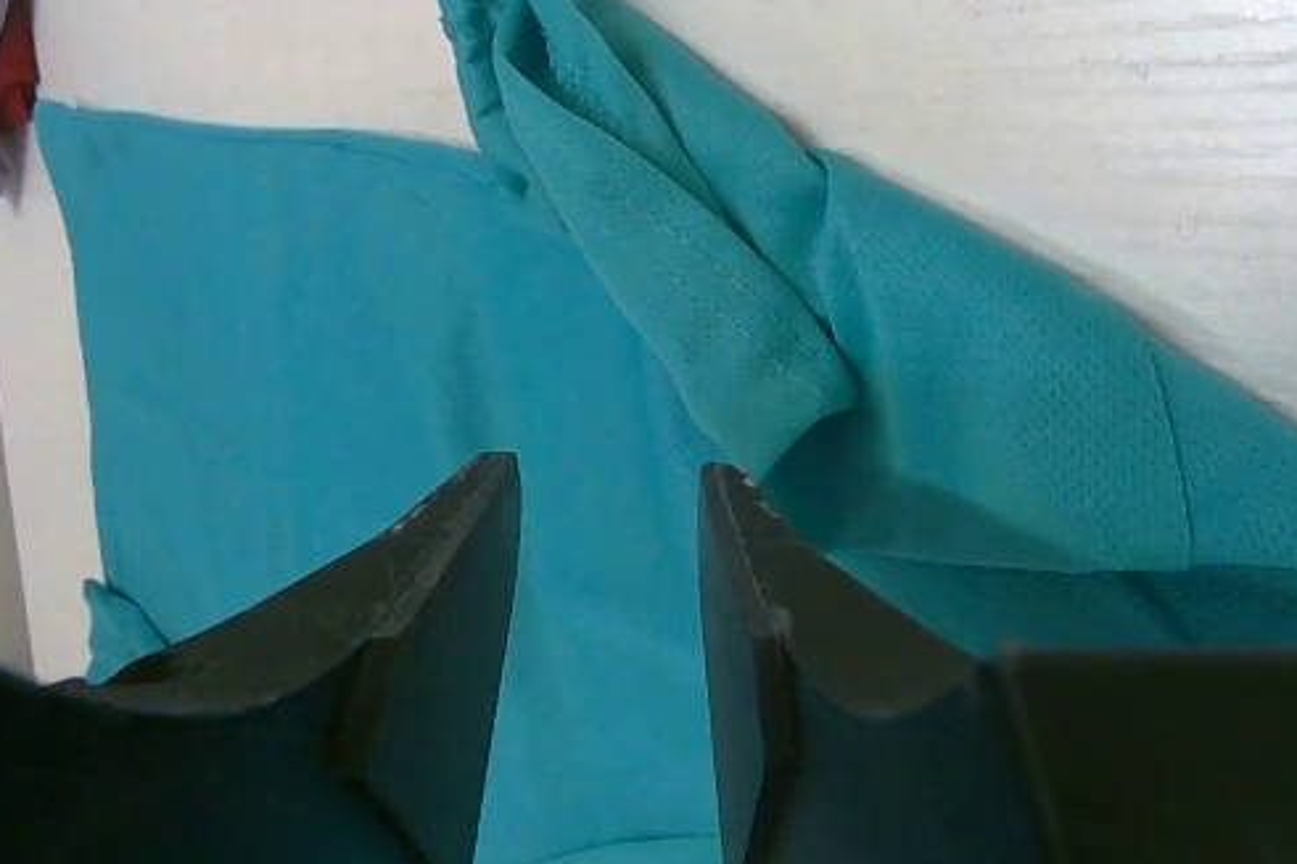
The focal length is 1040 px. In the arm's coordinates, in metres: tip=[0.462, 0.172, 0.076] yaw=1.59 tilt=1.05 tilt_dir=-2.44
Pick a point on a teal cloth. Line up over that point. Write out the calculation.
Teal cloth: at (643, 291)
Spot straight below the gripper: (782, 451)
Gap right in the picture ≈ -0.027 m
Gap up in the picture ≈ 0.026 m
Picture right, in the arm's axes = (cos(yaw), sin(yaw)) = (cos(1.59), sin(1.59)) = (-0.019, 1.000)
Picture up, in the arm's axes = (-sin(yaw), cos(yaw)) = (-1.000, -0.019)
Move = gap right × picture right + gap up × picture up = -0.027 × (-0.019, 1.000) + 0.026 × (-1.000, -0.019) = (-0.025, -0.027) m
New position = tip + move = (0.462, 0.172) + (-0.025, -0.027) = (0.437, 0.145) m
Distance to move = √((-0.025)² + (-0.027)²) = 0.037 m
Lined up already (within 0.02 m)? 0.037 ≥ 0.02, so no
